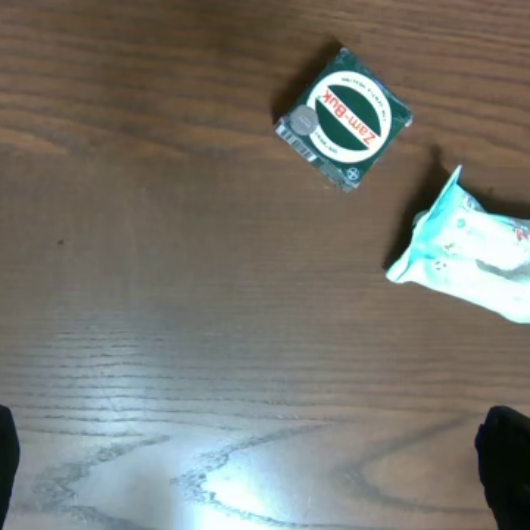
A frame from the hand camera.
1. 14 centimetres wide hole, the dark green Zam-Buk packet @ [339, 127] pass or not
Yes
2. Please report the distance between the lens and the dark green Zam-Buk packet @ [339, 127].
About 29.7 centimetres from the camera.
